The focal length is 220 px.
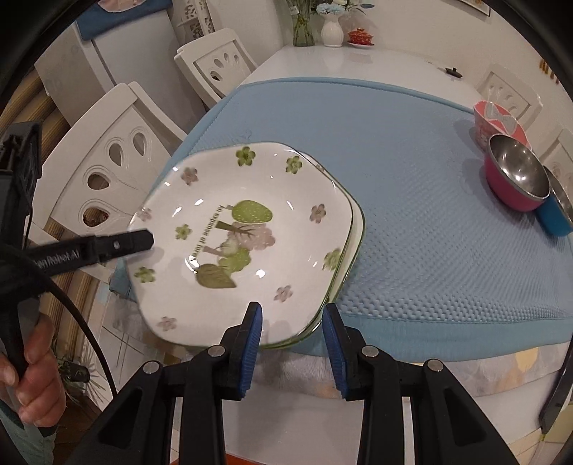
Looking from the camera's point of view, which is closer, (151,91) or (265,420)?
(265,420)

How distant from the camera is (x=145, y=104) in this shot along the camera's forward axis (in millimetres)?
316

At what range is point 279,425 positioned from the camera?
5.74 inches

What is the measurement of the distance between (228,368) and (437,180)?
0.295 metres

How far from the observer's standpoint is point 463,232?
19.2cm

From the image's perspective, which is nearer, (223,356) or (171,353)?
(223,356)

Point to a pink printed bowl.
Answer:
(497,118)

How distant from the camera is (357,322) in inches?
6.80

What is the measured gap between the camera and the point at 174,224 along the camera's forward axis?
0.579 ft

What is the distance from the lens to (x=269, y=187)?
18.4 cm

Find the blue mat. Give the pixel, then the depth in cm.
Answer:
(411, 200), 21.7 cm

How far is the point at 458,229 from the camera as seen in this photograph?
0.638 feet

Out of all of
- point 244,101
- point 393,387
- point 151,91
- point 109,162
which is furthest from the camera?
point 151,91

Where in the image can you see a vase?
[330,32]

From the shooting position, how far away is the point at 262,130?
295 millimetres

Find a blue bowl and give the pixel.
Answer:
(554,207)

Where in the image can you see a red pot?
(360, 36)

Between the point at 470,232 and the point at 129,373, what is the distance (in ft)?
1.400

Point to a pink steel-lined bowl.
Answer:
(516, 178)

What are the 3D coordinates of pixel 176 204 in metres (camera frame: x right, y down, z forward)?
(-0.102, -0.045, 0.180)

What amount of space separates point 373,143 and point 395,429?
1.016ft

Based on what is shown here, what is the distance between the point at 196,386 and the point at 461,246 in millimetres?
259

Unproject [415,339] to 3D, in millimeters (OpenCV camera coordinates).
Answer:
(110, 75, 158)
